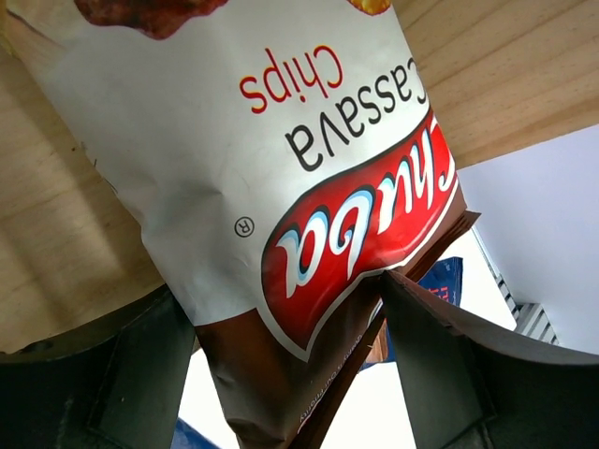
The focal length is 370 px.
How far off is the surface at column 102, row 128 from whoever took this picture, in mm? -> approx. 94 mm
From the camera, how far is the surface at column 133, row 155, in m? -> approx. 0.095 m
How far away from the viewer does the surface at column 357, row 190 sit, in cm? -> approx. 12.1 cm
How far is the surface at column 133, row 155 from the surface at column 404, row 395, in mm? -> approx. 110 mm
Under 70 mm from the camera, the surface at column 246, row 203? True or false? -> false
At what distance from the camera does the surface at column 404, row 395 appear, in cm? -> approx. 11.9 cm
